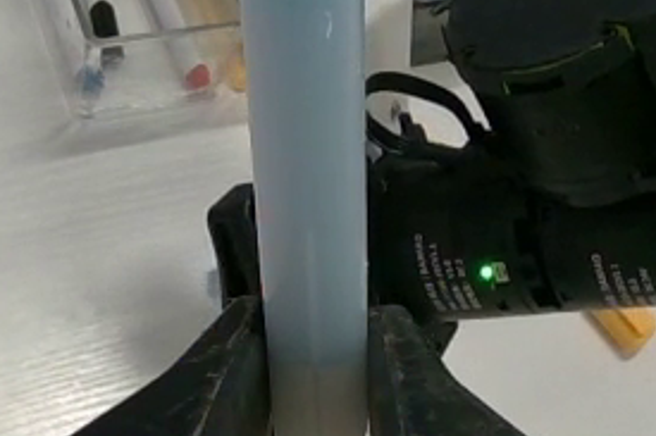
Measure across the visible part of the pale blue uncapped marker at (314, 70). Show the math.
Actual span ≈ 1.4 cm
Opposite edges: (250, 72), (364, 70)
Span in the image = sqrt((364 - 250)^2 + (72 - 70)^2) = 114 px
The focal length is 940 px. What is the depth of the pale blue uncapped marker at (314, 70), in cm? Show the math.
Distance = focal length * actual span / span in the image = 940 * 1.4 / 114 = 11.5 cm
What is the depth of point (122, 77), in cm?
45.6
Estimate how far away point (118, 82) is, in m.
0.457
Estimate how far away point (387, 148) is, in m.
0.329
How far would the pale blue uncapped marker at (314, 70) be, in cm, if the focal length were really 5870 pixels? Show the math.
Distance = focal length * actual span / span in the image = 5870 * 1.4 / 114 = 72.1 cm
